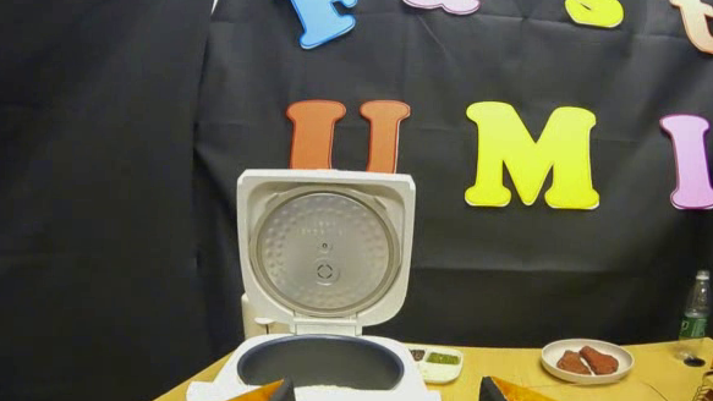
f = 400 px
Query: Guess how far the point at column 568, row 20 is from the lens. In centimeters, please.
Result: 79.0cm.
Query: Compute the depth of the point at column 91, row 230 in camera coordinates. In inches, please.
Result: 28.0in.
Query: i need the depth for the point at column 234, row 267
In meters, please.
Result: 0.955m.
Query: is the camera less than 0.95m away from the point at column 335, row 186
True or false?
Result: True.
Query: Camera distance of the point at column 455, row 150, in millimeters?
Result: 872mm.
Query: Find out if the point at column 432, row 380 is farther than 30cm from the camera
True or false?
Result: True.
